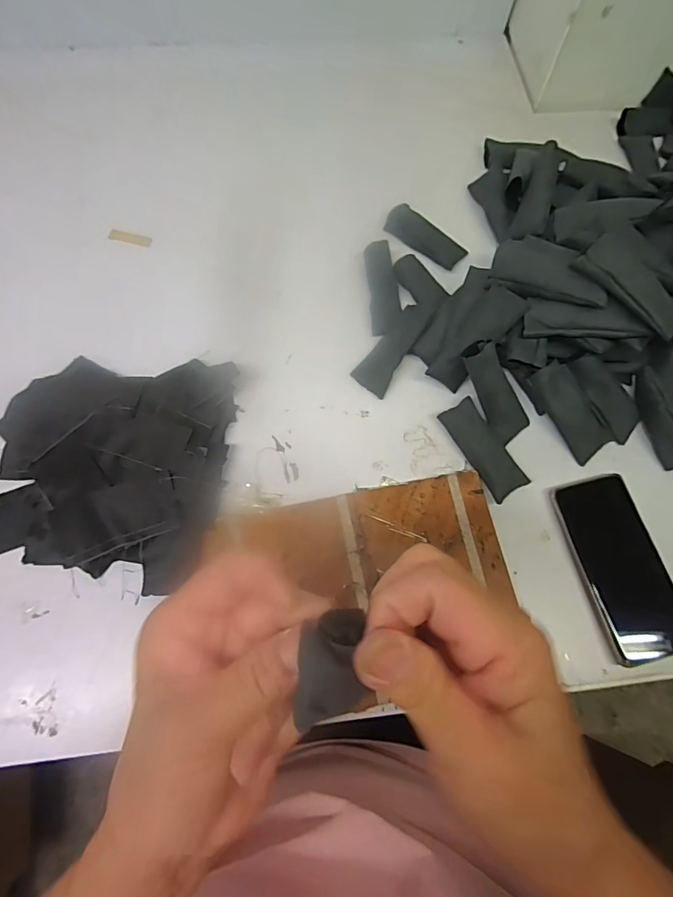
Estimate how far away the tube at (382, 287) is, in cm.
47.9
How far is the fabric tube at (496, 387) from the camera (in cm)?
42.3
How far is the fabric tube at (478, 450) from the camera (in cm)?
43.1
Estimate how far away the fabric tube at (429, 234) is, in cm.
51.7
